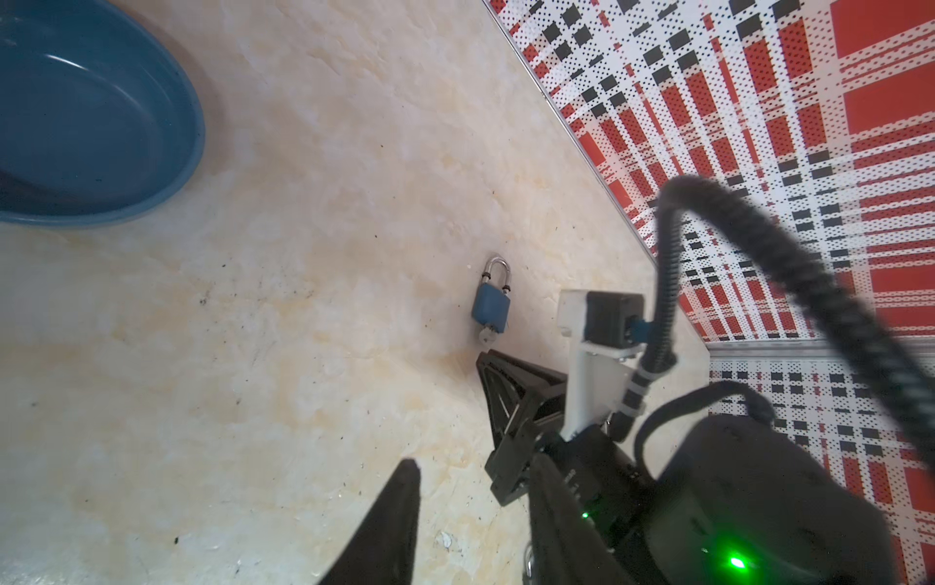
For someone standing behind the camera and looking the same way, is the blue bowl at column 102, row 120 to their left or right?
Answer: Left.
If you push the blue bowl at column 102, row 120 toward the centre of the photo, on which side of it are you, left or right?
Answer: Left.
